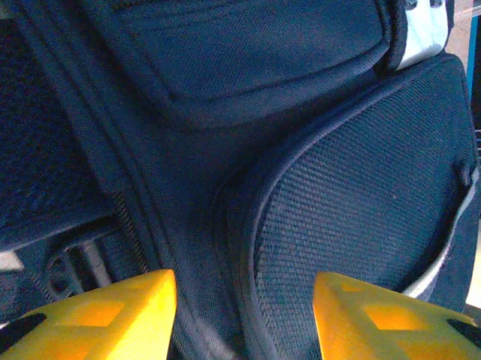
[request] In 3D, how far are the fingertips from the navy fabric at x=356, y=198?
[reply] Estimated at 66 millimeters.
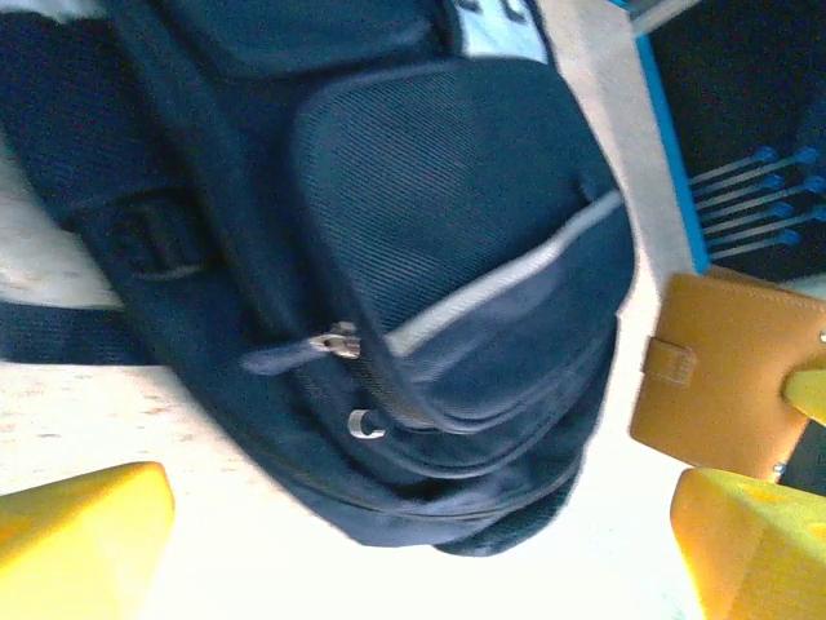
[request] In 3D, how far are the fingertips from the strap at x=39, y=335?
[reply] Estimated at 194 millimeters.
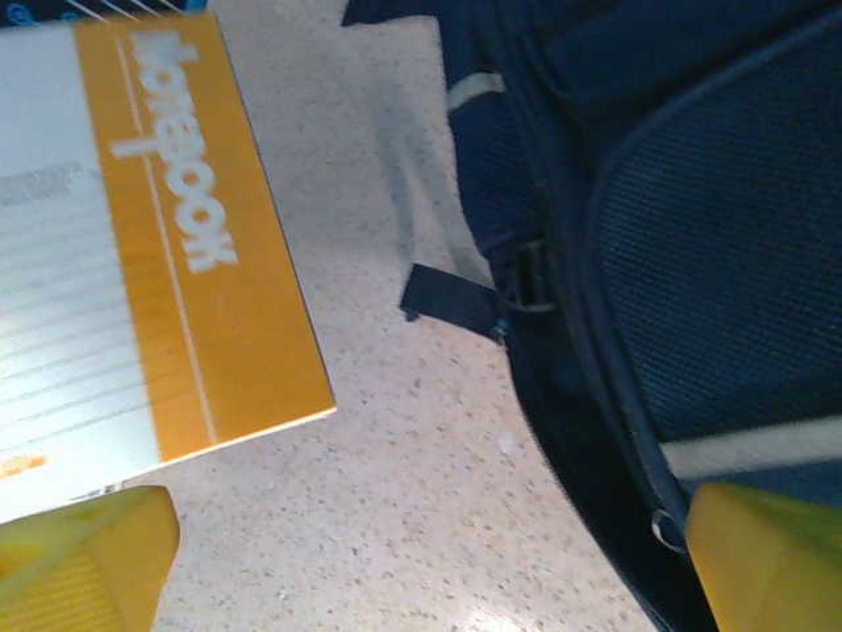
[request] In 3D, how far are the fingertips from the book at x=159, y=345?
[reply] Estimated at 134 millimeters.
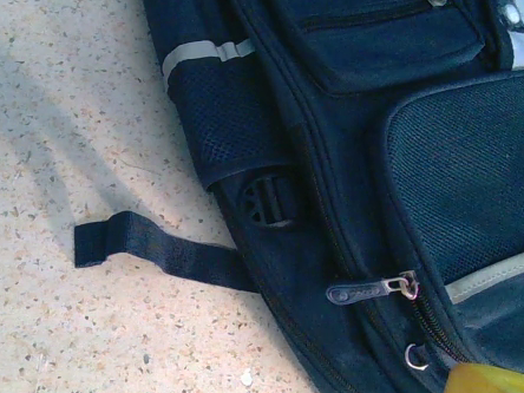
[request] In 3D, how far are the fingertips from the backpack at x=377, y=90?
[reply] Estimated at 214 millimeters.
